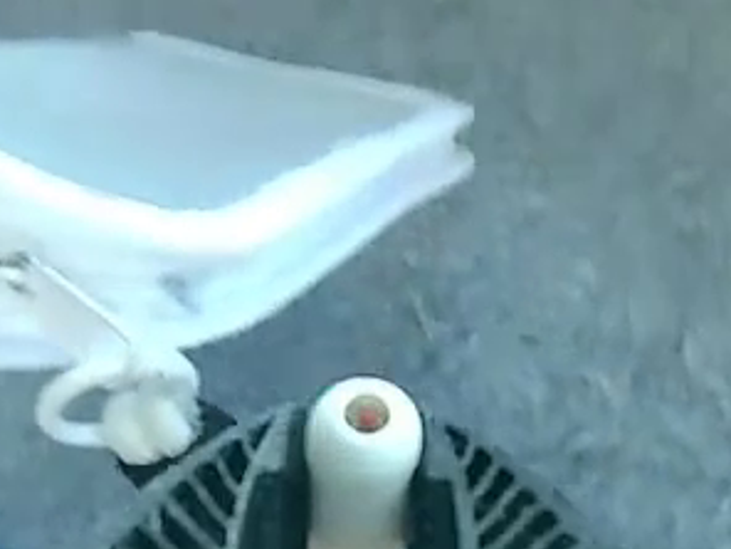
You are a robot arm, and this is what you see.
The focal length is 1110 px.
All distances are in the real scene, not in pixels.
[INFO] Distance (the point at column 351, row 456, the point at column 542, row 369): 20cm.
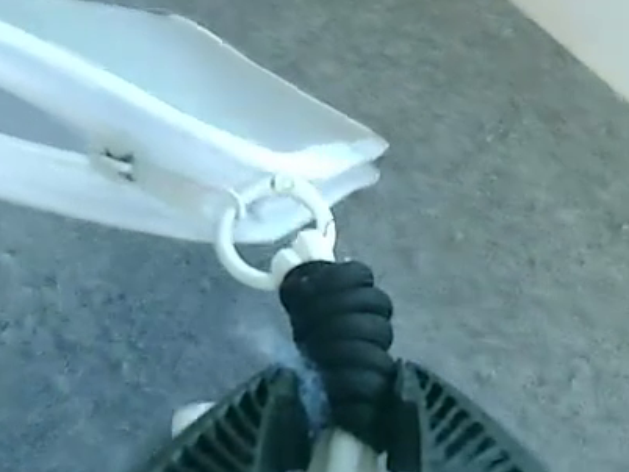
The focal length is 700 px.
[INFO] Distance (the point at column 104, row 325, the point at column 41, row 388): 3cm.
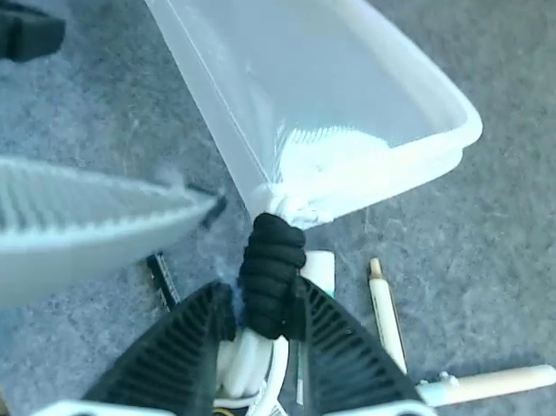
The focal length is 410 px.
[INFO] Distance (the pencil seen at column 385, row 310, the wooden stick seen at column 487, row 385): 7cm.
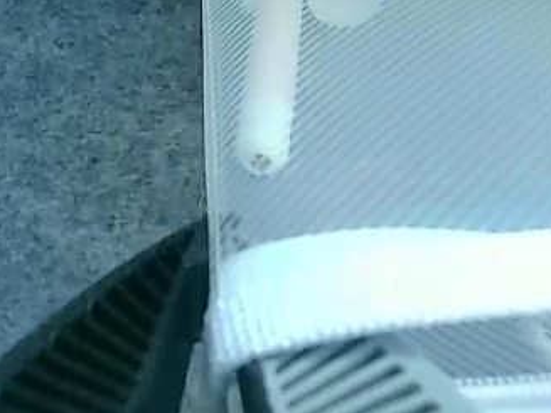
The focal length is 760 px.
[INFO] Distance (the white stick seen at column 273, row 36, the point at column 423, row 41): 5cm.
